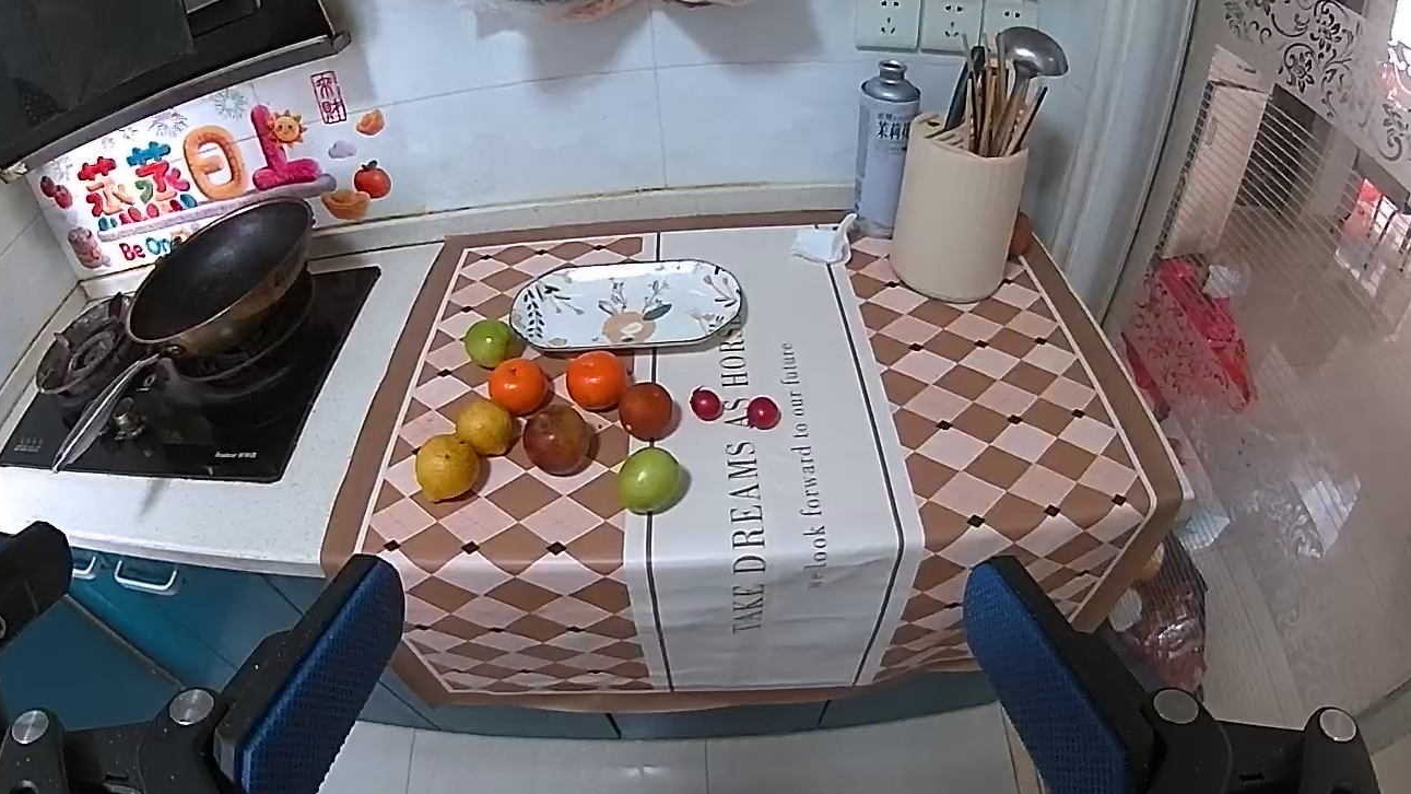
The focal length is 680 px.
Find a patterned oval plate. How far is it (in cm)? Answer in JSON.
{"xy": [635, 302], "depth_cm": 82.5}
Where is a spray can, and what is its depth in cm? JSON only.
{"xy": [891, 100], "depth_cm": 77.8}
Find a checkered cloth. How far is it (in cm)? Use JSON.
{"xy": [1018, 460], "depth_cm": 61.7}
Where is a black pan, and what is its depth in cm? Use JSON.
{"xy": [210, 288], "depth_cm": 81.3}
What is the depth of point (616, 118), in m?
0.88
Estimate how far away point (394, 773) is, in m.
1.07
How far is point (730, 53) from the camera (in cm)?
81.5
